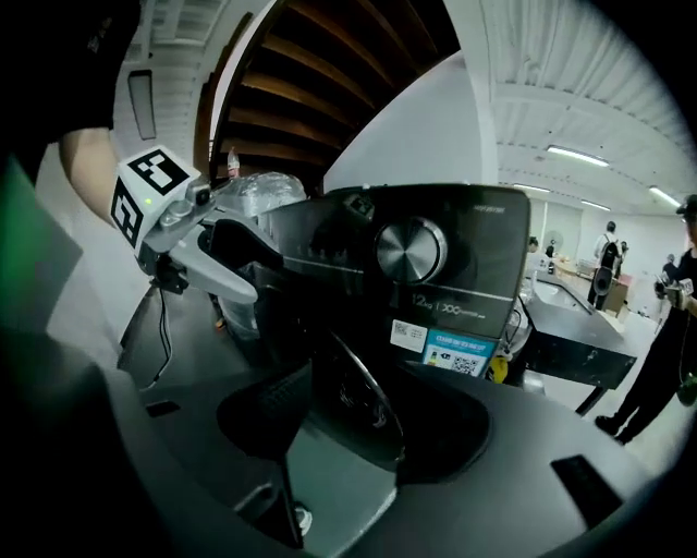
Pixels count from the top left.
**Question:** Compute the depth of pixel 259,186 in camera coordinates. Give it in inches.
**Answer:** 27.1

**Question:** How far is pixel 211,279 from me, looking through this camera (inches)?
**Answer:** 4.8

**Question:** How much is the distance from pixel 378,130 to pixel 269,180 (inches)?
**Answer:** 52.3

